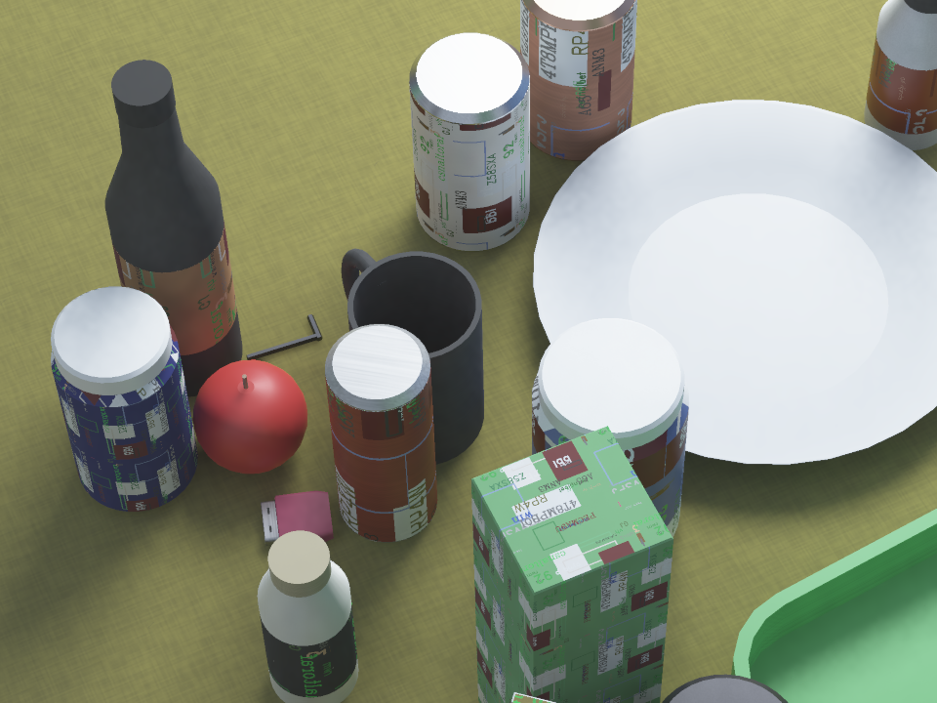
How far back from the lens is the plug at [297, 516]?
The camera sees the plug at [297, 516] at a depth of 1.45 m.
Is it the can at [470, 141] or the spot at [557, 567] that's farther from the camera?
Of the can at [470, 141] and the spot at [557, 567], the one farther from the camera is the can at [470, 141].
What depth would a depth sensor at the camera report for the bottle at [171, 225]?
The photo places the bottle at [171, 225] at a depth of 1.39 m.
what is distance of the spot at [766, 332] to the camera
Looking through the camera, the spot at [766, 332] is about 1.52 m away.
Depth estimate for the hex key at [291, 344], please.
The hex key at [291, 344] sits 1.52 m from the camera.
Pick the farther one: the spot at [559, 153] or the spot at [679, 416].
Comparing the spot at [679, 416] and the spot at [559, 153], the more distant object is the spot at [559, 153].
